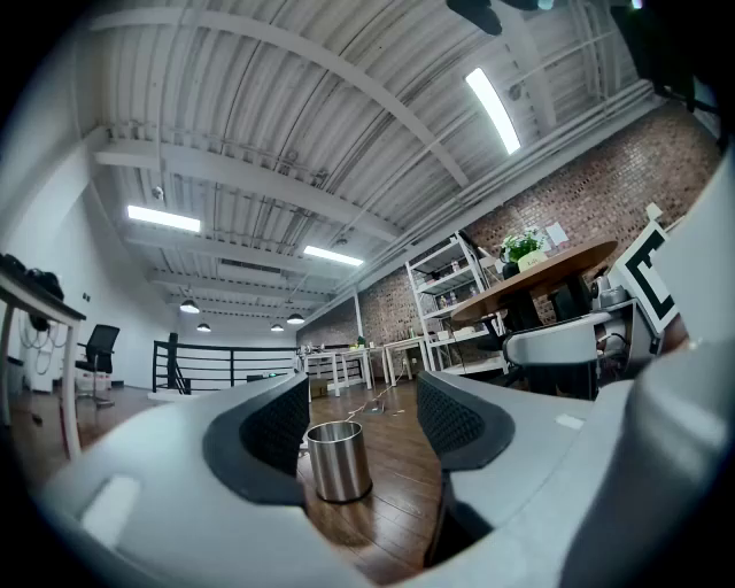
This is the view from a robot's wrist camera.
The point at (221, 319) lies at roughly 5.22 m from the camera.
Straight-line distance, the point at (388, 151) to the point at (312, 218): 1.68 m.
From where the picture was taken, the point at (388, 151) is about 2.01 m away.
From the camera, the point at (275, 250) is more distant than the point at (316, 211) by 1.15 m.
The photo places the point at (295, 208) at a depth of 2.62 m.
